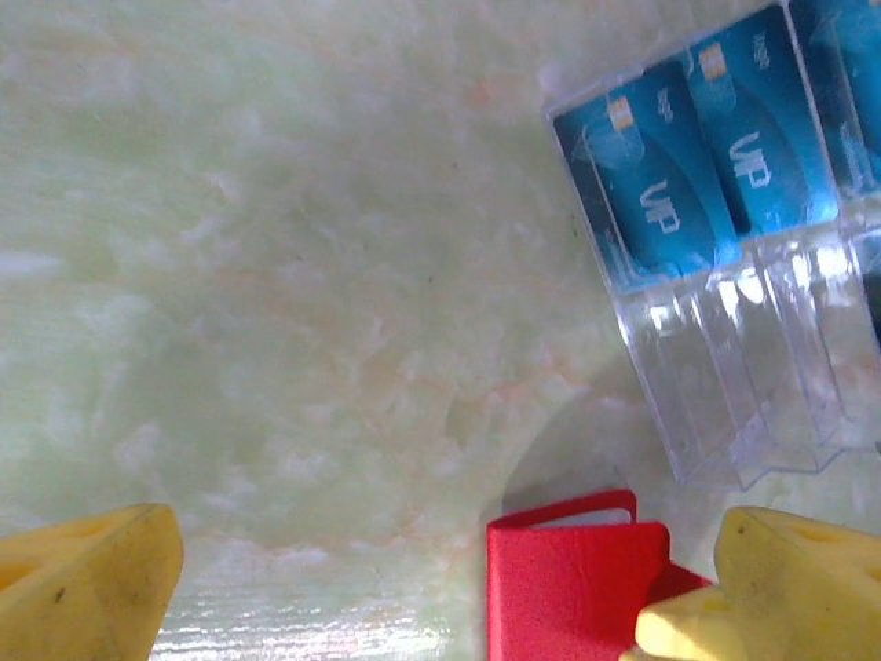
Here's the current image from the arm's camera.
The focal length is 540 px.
### Camera-to-pocketed VIP card @ (x=635, y=148) range? Reply in plain English.
It's 22.7 centimeters away.

### Whats the length of the pocketed VIP card @ (x=635, y=148)
Reply in plain English.
close to 8.5 centimeters

